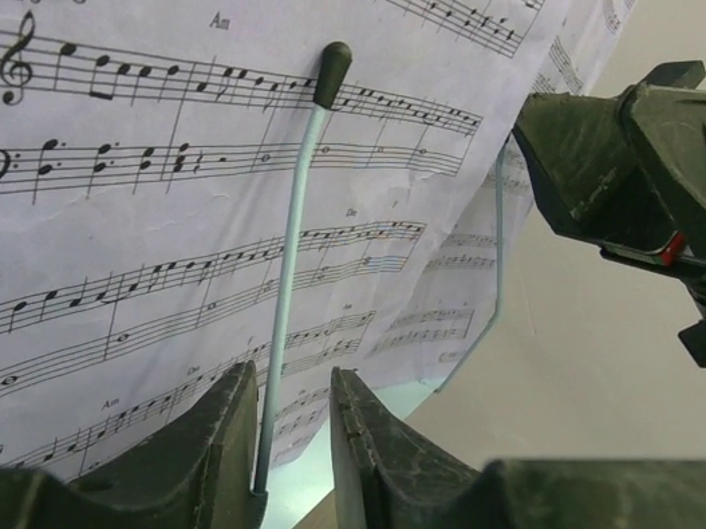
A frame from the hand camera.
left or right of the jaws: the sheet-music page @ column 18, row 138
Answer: Left
